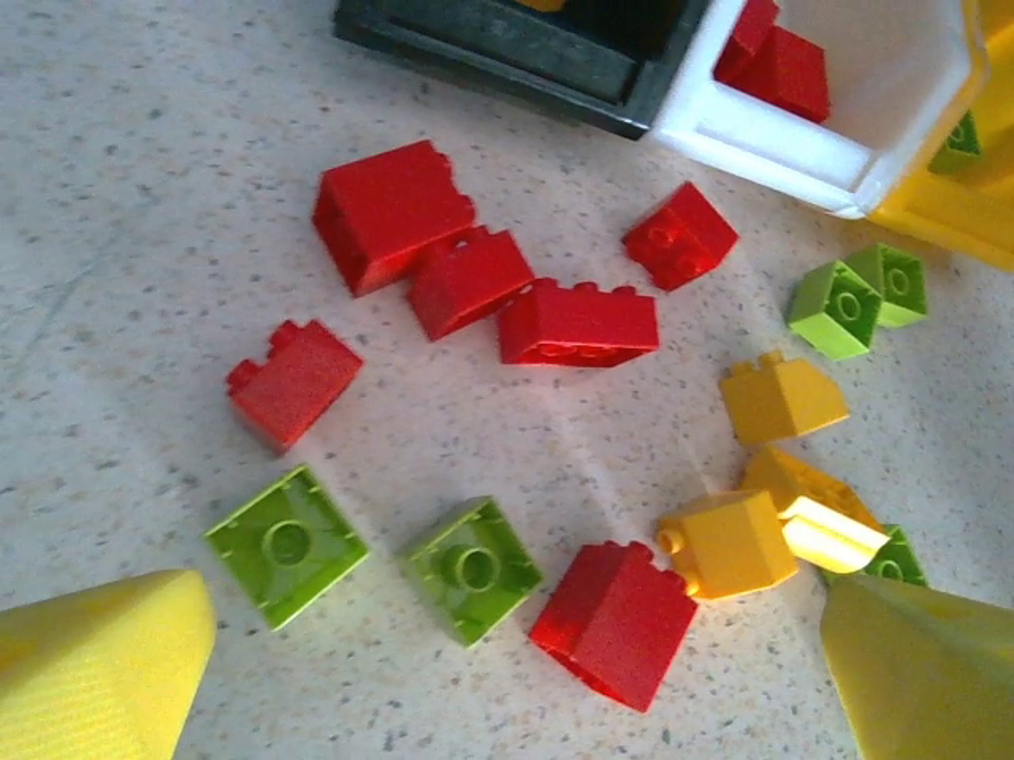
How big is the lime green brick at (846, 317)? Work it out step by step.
True size ≈ 3.8 cm
Edges: (801, 284), (872, 337)
Apparent size = √((872 - 801)² + (337 - 284)²) = 89 px
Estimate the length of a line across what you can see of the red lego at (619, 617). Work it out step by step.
True size ≈ 4.2 cm
Edges: (560, 581), (675, 652)
Apparent size = √((675 - 560)² + (652 - 581)²) = 135 px
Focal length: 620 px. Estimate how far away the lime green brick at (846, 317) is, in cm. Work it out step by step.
Depth = focal length · true size / apparent size = 620 · 3.8 / 89 = 26.5 cm
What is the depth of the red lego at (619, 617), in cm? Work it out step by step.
Depth = focal length · true size / apparent size = 620 · 4.2 / 135 = 19.3 cm
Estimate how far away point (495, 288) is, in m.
0.194
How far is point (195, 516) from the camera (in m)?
0.176
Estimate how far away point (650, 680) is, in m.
0.185
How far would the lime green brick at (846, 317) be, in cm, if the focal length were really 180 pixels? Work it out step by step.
Depth = focal length · true size / apparent size = 180 · 3.8 / 89 = 7.7 cm
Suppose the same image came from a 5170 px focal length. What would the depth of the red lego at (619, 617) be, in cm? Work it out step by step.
Depth = focal length · true size / apparent size = 5170 · 4.2 / 135 = 160.8 cm
